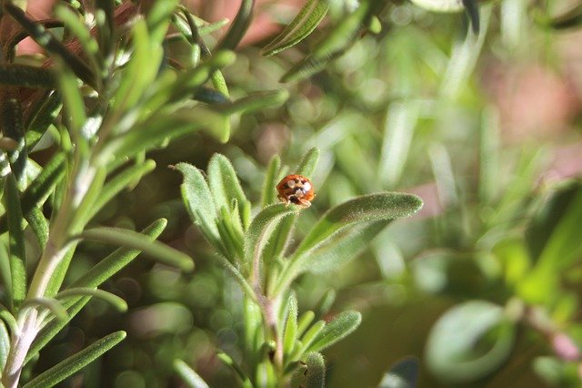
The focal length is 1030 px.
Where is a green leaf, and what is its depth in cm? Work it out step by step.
Position in the image: (15, 241)
Endpoints: (11, 174), (19, 304)
Size in the image = sqrt((19 - 11)^2 + (304 - 174)^2) = 130 px
Physical size ≈ 1.5 cm
Distance = focal length * physical size / size in the image = 1030 * 1.5 / 130 = 11.9 cm
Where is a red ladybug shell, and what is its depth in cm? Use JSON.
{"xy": [296, 190], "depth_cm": 13.8}
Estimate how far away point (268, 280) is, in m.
0.133
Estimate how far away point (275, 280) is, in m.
0.132
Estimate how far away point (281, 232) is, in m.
0.136
